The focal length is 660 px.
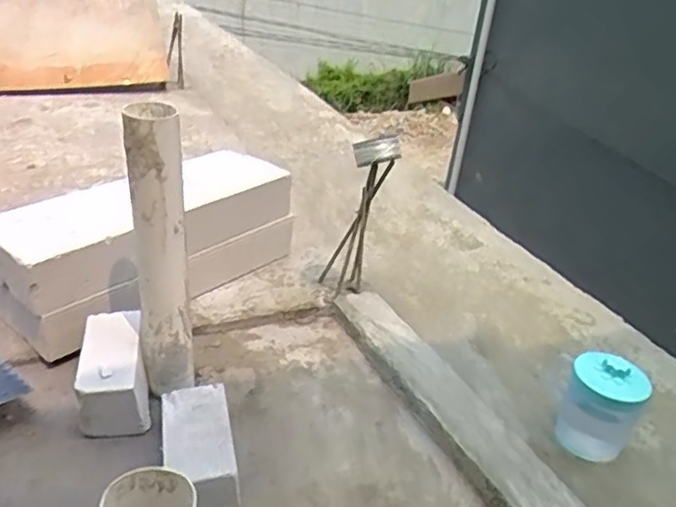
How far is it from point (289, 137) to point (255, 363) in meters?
1.349

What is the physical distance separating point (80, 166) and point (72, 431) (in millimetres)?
1085

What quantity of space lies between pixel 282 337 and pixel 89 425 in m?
0.431

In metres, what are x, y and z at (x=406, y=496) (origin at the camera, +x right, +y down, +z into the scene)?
(0.105, 0.376, 1.019)

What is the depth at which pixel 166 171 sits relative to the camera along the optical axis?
0.949 meters

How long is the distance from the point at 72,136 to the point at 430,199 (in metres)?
1.210

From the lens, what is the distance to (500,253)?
5.854 ft

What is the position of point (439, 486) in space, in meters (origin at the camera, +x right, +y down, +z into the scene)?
(0.163, 0.374, 1.055)

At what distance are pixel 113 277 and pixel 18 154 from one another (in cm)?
102.9

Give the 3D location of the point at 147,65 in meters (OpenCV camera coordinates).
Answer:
(-0.772, -0.762, 2.668)

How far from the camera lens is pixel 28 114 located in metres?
2.362

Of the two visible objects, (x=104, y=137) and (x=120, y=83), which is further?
(x=120, y=83)

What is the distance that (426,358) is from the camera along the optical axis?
126.8 centimetres

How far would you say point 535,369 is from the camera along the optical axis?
1.313 metres

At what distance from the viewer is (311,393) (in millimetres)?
1210

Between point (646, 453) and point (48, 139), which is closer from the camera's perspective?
point (646, 453)

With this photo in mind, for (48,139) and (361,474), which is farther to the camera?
(48,139)

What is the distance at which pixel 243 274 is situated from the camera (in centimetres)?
150.7

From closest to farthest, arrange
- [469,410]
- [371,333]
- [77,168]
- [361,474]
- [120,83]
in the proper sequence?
[361,474] → [469,410] → [371,333] → [77,168] → [120,83]

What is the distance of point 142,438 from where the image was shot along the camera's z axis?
103.8 cm

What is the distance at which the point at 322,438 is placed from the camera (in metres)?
1.122

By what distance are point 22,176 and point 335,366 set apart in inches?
44.35

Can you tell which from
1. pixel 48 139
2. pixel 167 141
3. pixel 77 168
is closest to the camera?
pixel 167 141
